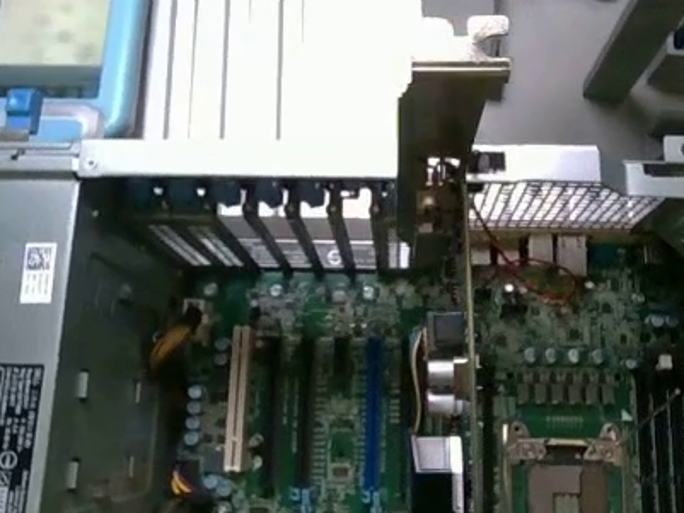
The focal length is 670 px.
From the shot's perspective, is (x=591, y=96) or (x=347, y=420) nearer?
(x=347, y=420)

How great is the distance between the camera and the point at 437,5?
1.586 ft

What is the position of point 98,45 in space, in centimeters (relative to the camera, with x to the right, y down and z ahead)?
(-16.3, -14.2, 46.8)

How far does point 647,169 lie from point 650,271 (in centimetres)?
14.3

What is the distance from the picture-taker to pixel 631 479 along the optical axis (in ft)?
1.255

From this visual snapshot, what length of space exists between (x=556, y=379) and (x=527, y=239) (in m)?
0.088

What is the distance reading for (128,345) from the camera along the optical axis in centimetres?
35.2

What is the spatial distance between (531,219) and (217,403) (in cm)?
21.8

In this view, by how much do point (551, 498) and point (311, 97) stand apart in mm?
310

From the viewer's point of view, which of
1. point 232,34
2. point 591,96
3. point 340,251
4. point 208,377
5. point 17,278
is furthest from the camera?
point 232,34

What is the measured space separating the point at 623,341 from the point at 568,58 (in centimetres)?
20.5

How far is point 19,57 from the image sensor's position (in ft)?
1.544

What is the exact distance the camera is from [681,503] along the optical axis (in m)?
0.375

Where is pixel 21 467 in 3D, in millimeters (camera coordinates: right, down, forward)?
(-126, 83, 268)

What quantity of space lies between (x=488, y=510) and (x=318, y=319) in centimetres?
15.5

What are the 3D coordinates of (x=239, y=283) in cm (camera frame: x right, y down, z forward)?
(-6.4, 1.8, 43.4)

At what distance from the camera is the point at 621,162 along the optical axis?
0.292 metres

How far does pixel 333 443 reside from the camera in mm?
405

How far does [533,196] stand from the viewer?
1.119 ft

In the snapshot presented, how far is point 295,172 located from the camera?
0.289 m

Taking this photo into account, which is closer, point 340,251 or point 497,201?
point 497,201

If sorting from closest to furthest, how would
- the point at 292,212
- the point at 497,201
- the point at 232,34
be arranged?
the point at 292,212, the point at 497,201, the point at 232,34

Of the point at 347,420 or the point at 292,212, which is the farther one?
the point at 347,420
